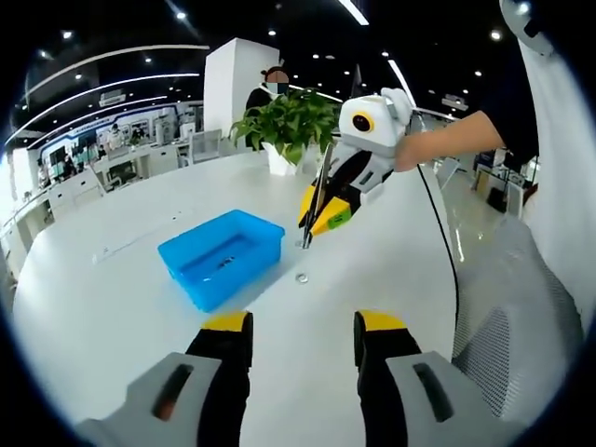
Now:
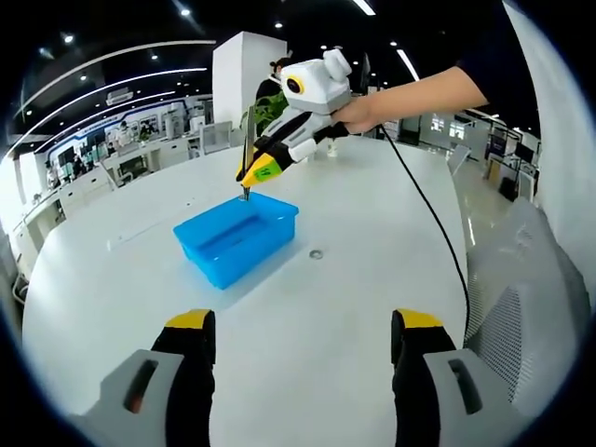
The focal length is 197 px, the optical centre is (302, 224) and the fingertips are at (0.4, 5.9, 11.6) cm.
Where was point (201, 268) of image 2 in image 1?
[186, 290]
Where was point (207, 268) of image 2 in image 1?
[191, 290]
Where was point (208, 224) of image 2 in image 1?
[192, 243]
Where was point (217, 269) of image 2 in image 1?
[202, 291]
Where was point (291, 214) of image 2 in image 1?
[278, 236]
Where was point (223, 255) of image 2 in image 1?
[207, 277]
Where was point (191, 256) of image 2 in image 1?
[175, 276]
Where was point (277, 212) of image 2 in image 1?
[263, 233]
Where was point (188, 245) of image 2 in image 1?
[172, 265]
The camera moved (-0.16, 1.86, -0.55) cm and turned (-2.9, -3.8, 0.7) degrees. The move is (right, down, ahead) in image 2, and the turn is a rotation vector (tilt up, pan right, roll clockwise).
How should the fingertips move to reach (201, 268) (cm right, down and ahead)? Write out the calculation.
In image 1: (186, 290)
Lens distortion: too large to triangulate
Estimated depth ≈ 23.4 cm
Right of the camera ≈ -13.4 cm
Down from the camera ≈ 5.9 cm
Offset = (right, down, depth) − fingertips = (-13.4, 5.9, 23.4) − (0.4, 5.9, 11.6) = (-13.8, 0.0, 11.8) cm
Between the fingers? no
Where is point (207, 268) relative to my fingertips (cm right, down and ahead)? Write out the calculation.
In image 1: (191, 290)
Lens distortion: too large to triangulate
Estimated depth ≈ 20.8 cm
Right of the camera ≈ -11.1 cm
Down from the camera ≈ 5.2 cm
Offset = (right, down, depth) − fingertips = (-11.1, 5.2, 20.8) − (0.4, 5.9, 11.6) = (-11.5, -0.7, 9.2) cm
Between the fingers? no
